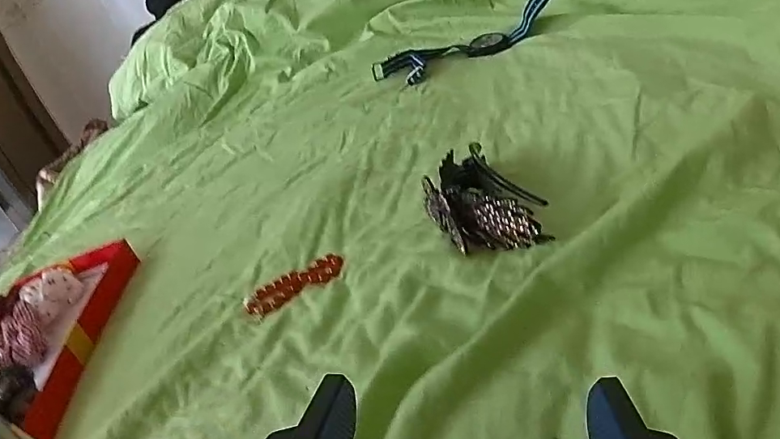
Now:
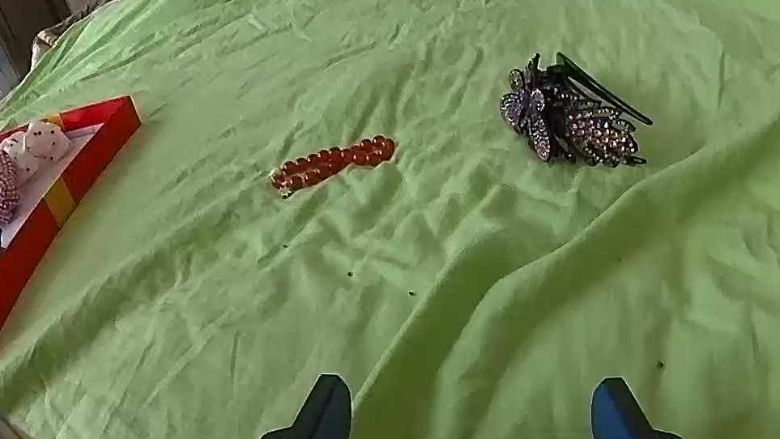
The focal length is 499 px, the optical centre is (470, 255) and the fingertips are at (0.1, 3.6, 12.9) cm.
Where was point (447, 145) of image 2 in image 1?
[384, 254]
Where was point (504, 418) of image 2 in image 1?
out of view
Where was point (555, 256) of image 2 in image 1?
[460, 353]
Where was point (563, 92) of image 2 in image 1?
[468, 190]
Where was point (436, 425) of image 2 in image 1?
out of view
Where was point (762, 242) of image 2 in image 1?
[668, 296]
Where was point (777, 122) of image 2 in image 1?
[682, 163]
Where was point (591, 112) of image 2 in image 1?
[496, 203]
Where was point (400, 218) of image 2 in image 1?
[347, 331]
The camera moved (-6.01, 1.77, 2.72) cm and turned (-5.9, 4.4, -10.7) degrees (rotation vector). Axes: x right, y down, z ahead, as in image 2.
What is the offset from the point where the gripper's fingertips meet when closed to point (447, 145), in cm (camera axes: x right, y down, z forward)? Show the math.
Match in image 1: (384, 254)
Lens distortion: small
With the camera's turn undone = (384, 254) rotated by (5.9, -4.4, 10.7) degrees = (350, 182)
Parallax in x = 350 − 447 = -97 px
Pixels from centre = 350 − 470 = -120 px
Depth = (focal length × move right − pixels from centre × move ahead) ÷ parallax = (499 × (-6.01) − (-120) × 2.72) ÷ (-97) = (-2998.99 − (-326.4)) ÷ (-97) = -2672.59 ÷ (-97) = 27.6 cm
Right of the camera = (x − centre x) × depth ÷ focal length = (447 − 470) × 27.6 ÷ 499 = -1.3 cm
Down from the camera = (y − centre y) × depth ÷ focal length = (145 − 255) × 27.6 ÷ 499 = -6.1 cm
Offset = (right, down, depth) − fingertips = (-1.3, -6.1, 27.6) − (0.1, 3.6, 12.9) = (-1.4, -9.7, 14.7) cm
Is that point where the fingertips would close? no
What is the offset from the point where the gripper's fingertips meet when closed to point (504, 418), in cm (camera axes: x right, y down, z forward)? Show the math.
Match in image 1: out of view, so can't triangulate
Estimated depth ≈ 15.7 cm
Right of the camera ≈ 1.1 cm
Down from the camera ≈ 5.3 cm
Offset = (right, down, depth) − fingertips = (1.1, 5.3, 15.7) − (0.1, 3.6, 12.9) = (1.0, 1.7, 2.8) cm
Is that point where the fingertips would close? no
